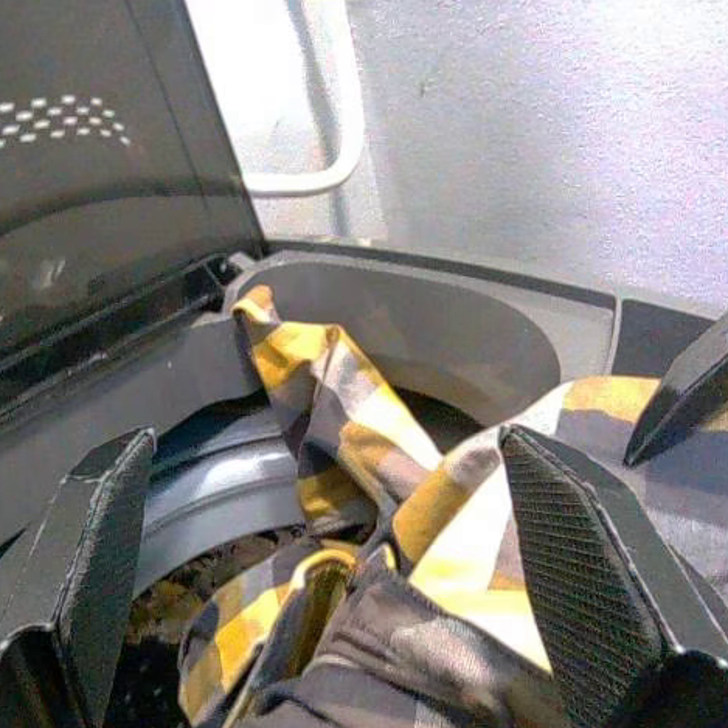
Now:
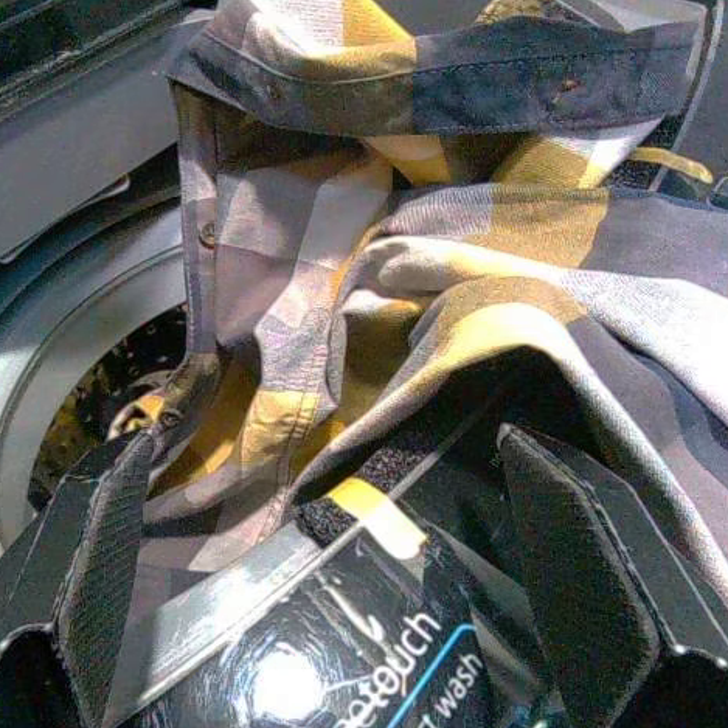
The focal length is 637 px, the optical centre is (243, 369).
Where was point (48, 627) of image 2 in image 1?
on the gripper
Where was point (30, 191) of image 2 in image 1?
[58, 470]
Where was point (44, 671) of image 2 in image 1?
on the gripper
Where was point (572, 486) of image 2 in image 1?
on the gripper
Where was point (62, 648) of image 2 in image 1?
on the gripper
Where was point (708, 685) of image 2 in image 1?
on the gripper
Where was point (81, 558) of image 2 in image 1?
on the gripper
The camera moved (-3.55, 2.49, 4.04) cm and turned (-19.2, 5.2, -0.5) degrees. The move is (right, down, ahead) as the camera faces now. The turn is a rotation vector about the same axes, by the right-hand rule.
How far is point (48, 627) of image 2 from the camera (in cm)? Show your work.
Same point in image 1: it moves with the camera, so can't triangulate
Estimated depth: about 6.8 cm
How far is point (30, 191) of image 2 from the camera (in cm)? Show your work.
Same point in image 1: (58, 470)
Lens distortion: small
With the camera's turn undone = (58, 470) rotated by (19.2, -5.2, 0.5) degrees = (-8, 252)
Disparity in y = 252 - 191 = 61 px
Pixels from centre = 252 - 369 = -117 px
Depth = (focal length * move down - pixels from centre * move ahead) / disparity = (637 * 2.49 - (-117) * 4.04) / 61 = (1586.13 - (-472.68)) / 61 = 2058.81 / 61 = 33.8 cm
